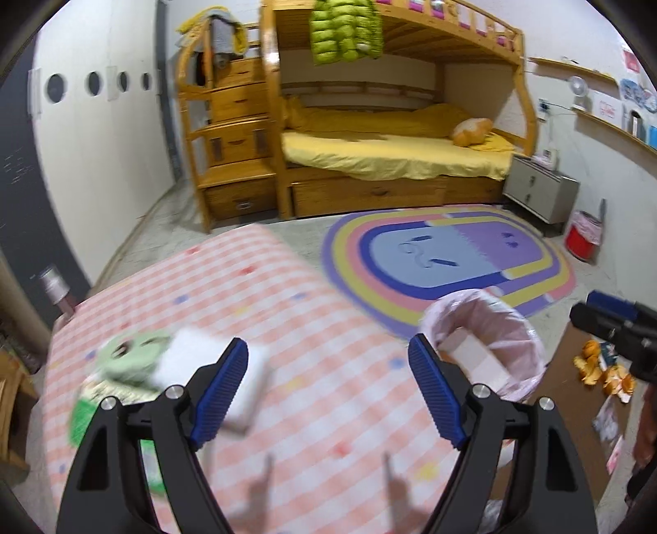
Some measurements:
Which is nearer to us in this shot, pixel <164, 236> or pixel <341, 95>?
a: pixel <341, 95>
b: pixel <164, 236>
b
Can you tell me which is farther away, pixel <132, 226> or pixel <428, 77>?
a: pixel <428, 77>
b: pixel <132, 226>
a
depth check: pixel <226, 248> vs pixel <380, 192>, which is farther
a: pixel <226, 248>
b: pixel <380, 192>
b
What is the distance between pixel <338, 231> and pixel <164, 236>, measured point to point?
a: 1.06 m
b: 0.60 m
a
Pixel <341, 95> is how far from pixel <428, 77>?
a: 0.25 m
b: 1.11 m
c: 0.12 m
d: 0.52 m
b
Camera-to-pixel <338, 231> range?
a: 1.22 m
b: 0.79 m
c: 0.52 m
a
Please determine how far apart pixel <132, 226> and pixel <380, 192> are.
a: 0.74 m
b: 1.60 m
b
